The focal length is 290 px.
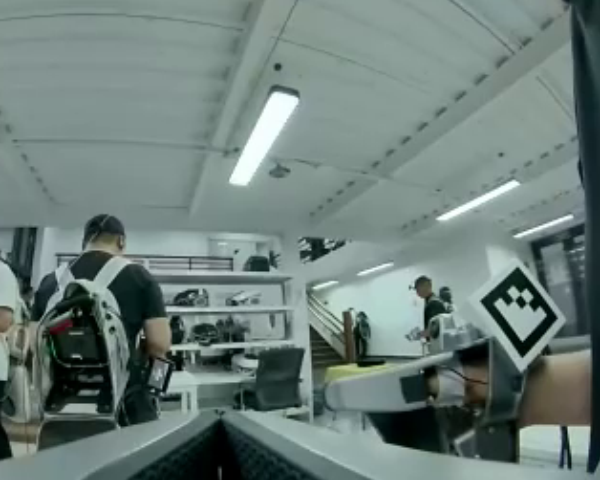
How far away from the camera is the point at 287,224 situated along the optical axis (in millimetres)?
4677

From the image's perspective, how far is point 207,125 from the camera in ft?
8.093

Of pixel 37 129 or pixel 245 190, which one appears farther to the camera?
pixel 245 190

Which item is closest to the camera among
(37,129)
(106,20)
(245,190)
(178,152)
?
(106,20)

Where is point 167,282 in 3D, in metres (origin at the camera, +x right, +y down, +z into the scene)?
(-1.557, 0.487, 3.151)

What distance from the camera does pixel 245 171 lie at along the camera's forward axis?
2.683 metres

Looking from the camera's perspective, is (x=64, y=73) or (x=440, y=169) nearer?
(x=64, y=73)

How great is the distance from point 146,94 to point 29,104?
3.226 ft

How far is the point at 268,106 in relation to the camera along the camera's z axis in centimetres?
192.8

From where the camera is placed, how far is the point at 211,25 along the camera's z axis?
1.594 meters

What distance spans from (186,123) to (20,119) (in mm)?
1487

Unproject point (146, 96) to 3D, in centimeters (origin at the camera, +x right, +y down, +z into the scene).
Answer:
(-114.0, -117.7, 197.7)

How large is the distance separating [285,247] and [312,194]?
94.6 cm

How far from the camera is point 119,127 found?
7.180 feet

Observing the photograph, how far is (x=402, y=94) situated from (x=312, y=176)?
1475mm

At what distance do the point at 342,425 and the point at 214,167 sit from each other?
3.328 m

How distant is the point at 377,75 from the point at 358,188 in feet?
6.027

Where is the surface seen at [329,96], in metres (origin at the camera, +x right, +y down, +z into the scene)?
(0.283, -1.200, 2.415)

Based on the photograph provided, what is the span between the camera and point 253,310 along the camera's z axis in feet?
11.086

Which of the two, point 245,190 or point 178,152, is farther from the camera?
point 245,190

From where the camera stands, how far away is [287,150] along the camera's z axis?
305.5 centimetres

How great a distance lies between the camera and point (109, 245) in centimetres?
108.0

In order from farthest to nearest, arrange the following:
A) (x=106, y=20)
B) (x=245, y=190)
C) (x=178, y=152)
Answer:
(x=245, y=190) > (x=178, y=152) > (x=106, y=20)
